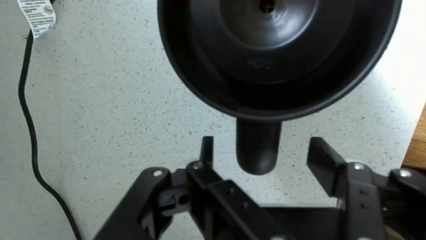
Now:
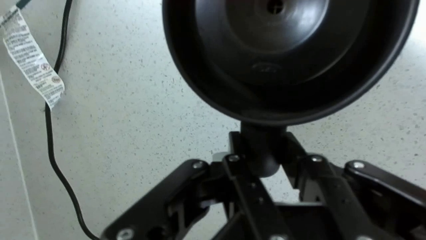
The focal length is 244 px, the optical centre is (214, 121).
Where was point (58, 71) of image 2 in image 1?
[53, 2]
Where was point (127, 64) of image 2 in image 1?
[130, 20]
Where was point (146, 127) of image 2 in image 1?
[131, 89]
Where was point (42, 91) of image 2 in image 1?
[30, 17]
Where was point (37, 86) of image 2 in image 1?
[25, 10]
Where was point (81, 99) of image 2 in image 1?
[70, 39]
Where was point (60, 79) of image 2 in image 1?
[53, 10]
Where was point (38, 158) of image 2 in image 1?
[4, 86]
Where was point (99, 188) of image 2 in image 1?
[63, 136]
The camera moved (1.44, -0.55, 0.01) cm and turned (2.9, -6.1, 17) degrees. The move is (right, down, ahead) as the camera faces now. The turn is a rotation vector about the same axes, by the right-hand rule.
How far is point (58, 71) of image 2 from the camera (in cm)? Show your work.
Same point in image 1: (53, 2)
Lens distortion: small
Corrected for the turn = (53, 2) rotated by (-2.9, 6.1, -17) degrees = (67, 68)
Parallax in x = 67 - 58 = 9 px, too small to triangulate
Depth ≈ 38.4 cm
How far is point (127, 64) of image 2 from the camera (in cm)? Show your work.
Same point in image 1: (130, 20)
Lens distortion: small
Corrected for the turn = (130, 20) rotated by (-2.9, 6.1, -17) degrees = (136, 61)
Parallax in x = 136 - 127 = 9 px, too small to triangulate
Depth ≈ 35.4 cm
